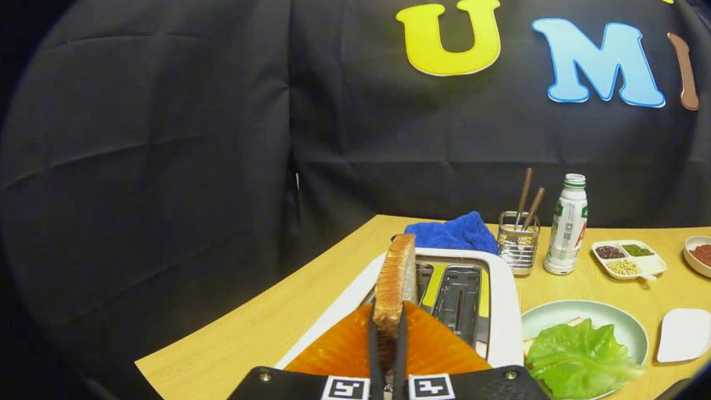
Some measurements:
Quick check: how far is the white toaster seen at 506,304 from the blue cloth seen at 455,232?
Straight line: 36.4 cm.
Quick check: how far is point 332,267 from the wooden table seen at 243,345?
Straight line: 26.5 cm.
Quick check: how far is the white bottle seen at 567,226 from point 524,154?
Straight line: 29.8 cm.
Quick check: how far is point 271,16 from point 327,165?
Straight line: 69.1 cm.
Quick check: how far is point 470,118 from point 526,57?
Straight line: 25.5 cm.
